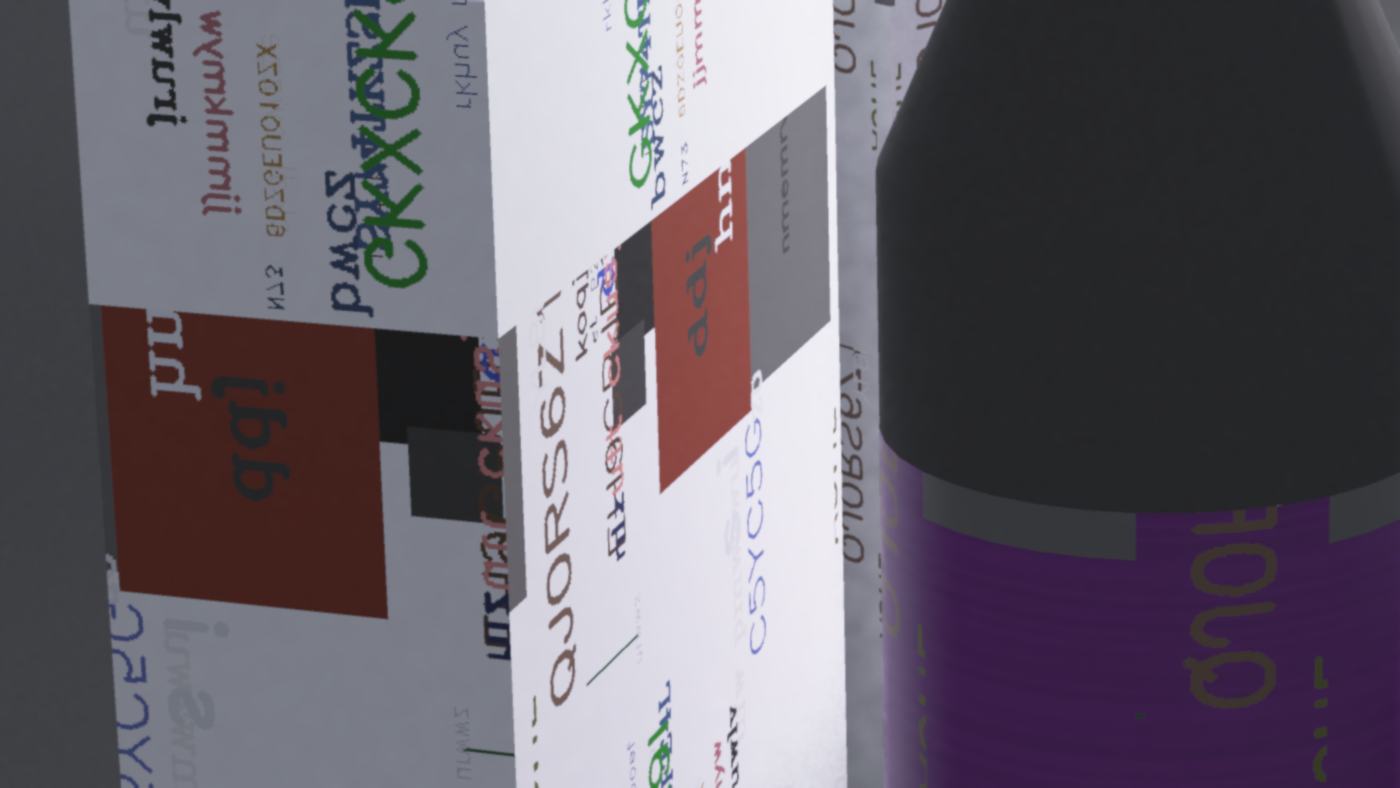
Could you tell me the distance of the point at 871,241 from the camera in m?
0.853

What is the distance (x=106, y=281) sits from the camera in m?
0.713

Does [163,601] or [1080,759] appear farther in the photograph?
[163,601]

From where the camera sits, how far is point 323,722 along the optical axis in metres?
0.723

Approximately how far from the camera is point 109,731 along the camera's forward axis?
0.989 m

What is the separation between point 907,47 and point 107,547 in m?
0.184

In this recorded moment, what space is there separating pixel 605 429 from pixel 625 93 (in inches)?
1.94

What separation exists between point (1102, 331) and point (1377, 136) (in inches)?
1.75

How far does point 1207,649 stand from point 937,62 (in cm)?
8.4

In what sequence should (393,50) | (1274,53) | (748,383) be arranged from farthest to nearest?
(748,383) → (393,50) → (1274,53)

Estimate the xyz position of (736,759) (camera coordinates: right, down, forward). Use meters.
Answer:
(0.006, 0.059, 0.807)

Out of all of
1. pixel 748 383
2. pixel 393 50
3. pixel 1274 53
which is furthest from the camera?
pixel 748 383

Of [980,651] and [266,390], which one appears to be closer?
[980,651]

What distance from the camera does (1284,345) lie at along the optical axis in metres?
0.642

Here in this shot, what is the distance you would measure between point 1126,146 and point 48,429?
572mm

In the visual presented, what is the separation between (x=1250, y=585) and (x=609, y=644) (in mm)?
129

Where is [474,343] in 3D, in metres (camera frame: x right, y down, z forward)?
(-0.031, -0.007, 0.696)

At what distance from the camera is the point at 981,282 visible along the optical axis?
0.647m

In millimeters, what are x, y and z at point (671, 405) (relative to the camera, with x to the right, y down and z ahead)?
(-4, 2, 764)

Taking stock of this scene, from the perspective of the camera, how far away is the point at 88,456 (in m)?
1.150

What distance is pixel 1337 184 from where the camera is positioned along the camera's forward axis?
2.105 ft

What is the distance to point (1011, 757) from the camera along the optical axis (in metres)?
0.665
